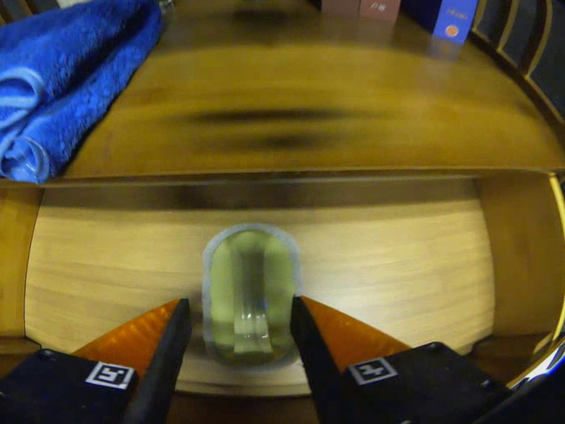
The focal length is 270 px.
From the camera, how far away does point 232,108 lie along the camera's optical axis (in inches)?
5.22

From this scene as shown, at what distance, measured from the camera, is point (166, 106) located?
133mm

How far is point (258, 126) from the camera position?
128 mm

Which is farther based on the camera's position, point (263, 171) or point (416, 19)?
point (416, 19)

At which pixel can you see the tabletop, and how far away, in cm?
(300, 105), 13.4 cm

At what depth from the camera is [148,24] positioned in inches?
5.52

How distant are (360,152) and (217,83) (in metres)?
0.094

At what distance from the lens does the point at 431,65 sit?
15.7cm

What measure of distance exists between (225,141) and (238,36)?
11.9cm

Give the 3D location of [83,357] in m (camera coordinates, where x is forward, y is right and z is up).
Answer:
(0.066, -0.068, -0.065)

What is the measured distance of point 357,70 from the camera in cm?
14.8

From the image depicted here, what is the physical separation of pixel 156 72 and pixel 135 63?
19mm

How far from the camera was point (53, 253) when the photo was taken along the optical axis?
0.633ft

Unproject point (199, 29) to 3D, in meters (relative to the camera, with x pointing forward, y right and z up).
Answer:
(0.170, -0.063, 0.173)

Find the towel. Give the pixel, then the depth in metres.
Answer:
(42,84), 0.075 metres

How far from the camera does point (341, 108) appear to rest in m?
0.134

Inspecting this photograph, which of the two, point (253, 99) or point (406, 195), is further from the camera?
point (406, 195)

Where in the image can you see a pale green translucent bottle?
(249, 293)

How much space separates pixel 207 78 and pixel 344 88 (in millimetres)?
82

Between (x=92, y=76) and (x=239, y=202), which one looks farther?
(x=239, y=202)
